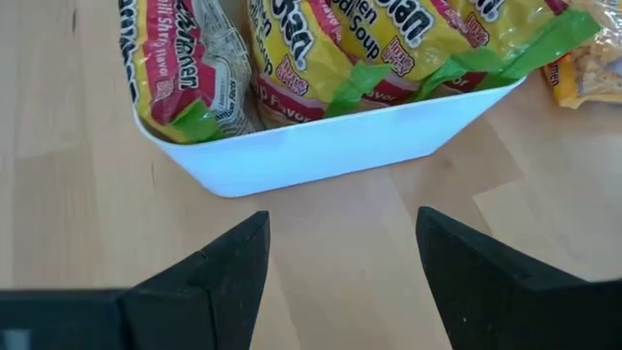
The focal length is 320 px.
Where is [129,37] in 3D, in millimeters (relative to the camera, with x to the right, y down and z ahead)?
(-77, -58, 132)

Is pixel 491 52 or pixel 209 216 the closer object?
pixel 491 52

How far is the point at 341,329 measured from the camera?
0.176 m

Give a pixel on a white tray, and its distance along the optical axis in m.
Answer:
(329,146), 0.162 m

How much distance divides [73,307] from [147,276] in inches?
6.60

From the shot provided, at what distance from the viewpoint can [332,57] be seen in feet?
0.425

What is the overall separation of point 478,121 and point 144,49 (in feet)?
0.749

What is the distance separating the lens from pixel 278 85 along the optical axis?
0.146 meters

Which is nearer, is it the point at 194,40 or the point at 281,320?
the point at 194,40

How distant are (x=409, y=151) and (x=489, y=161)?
0.231 feet

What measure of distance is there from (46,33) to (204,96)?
0.755 feet

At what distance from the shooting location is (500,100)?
9.89 inches

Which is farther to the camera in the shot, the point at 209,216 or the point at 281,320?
the point at 209,216

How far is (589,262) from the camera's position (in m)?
0.200

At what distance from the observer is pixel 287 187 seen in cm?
21.0

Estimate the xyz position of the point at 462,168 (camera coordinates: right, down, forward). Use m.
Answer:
(0.108, -0.005, 0.223)

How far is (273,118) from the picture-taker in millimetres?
166

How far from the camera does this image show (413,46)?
13.9 centimetres
